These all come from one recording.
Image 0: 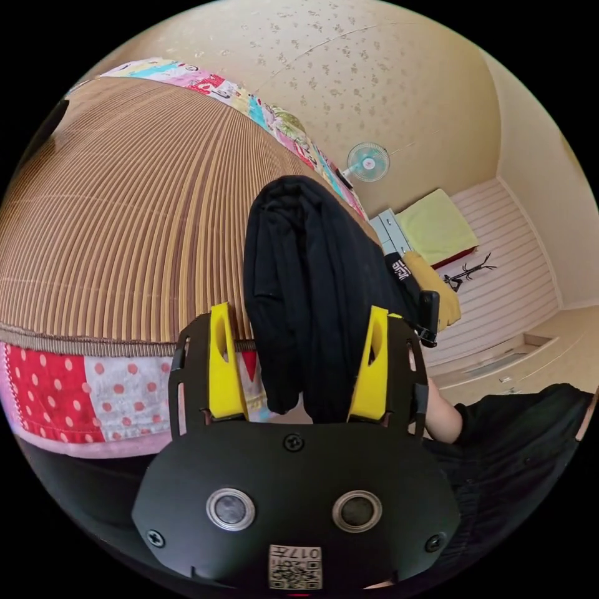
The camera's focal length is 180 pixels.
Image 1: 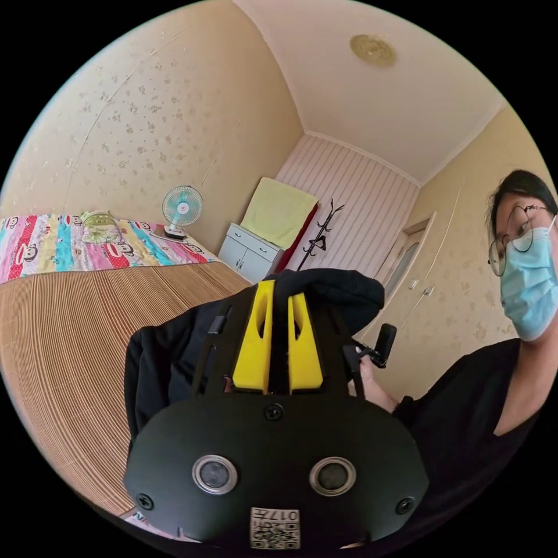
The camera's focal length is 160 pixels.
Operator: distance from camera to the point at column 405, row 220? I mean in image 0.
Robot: Its depth is about 2268 millimetres.
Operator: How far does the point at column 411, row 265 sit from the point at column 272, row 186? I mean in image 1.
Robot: About 2412 millimetres apart.
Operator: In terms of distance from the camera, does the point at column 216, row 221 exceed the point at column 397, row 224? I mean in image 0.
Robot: No.
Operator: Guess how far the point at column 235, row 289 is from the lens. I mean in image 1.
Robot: It's about 1232 millimetres away.
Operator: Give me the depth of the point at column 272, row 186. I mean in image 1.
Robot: 2467 millimetres, roughly.
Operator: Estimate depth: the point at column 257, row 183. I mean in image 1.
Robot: Roughly 2531 millimetres from the viewpoint.
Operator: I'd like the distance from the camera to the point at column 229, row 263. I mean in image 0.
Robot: It's about 236 millimetres away.
